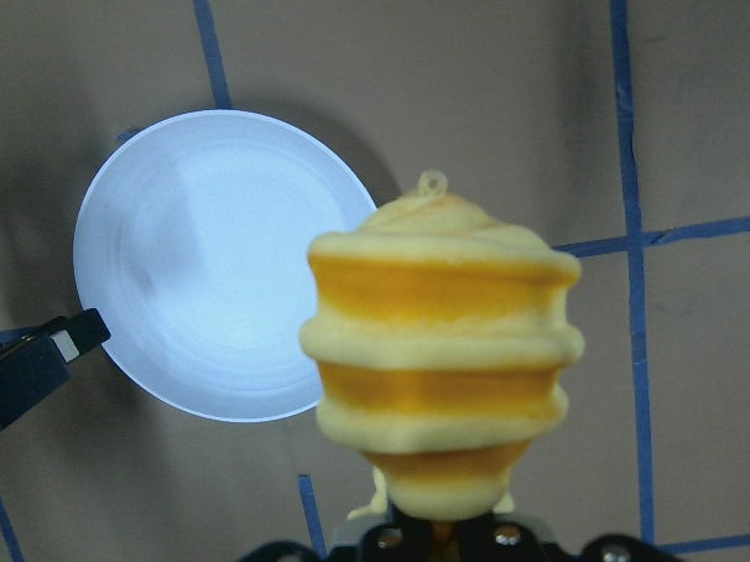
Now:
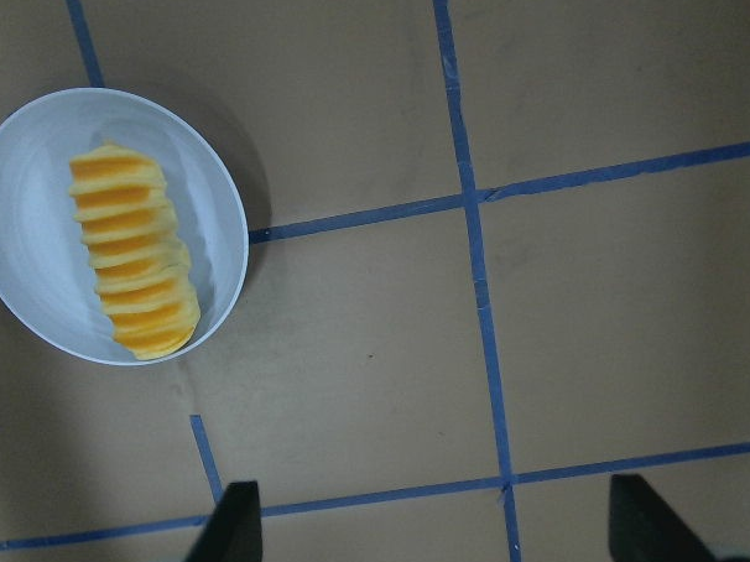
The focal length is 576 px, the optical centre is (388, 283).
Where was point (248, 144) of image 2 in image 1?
[389, 176]
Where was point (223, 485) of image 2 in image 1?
[327, 554]
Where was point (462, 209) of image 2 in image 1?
[625, 253]
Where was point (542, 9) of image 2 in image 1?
[732, 36]
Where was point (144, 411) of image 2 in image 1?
[244, 470]
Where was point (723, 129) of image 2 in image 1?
out of view
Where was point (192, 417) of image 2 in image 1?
[300, 477]
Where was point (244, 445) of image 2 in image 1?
[355, 509]
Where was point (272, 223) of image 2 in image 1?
hidden
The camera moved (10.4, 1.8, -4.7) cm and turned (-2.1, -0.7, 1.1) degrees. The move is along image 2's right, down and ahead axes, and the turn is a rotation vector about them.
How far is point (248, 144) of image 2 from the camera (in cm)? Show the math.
Match in image 1: (389, 176)
Lens distortion: small
With the camera's turn undone = (389, 176) rotated by (2.1, 0.7, -1.1) degrees = (394, 154)
Shift in x = 394 − 248 = 146 px
Pixels from centre = 394 − 388 = 6 px
Depth = (focal length × move right − pixels from centre × move ahead) / shift = (576 × 10.4 − 6 × (-4.7)) / 146 = (5990.4 − (-28.2)) / 146 = 6018.6 / 146 = 41.2 cm
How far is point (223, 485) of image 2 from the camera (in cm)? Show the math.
Match in image 1: (327, 554)
Lens distortion: small
With the camera's turn undone = (327, 554) rotated by (2.1, 0.7, -1.1) degrees = (340, 529)
Shift in x = 340 − 223 = 117 px
Pixels from centre = 340 − 388 = -48 px
Depth = (focal length × move right − pixels from centre × move ahead) / shift = (576 × 10.4 − (-48) × (-4.7)) / 117 = (5990.4 − 225.6) / 117 = 5764.8 / 117 = 49.3 cm
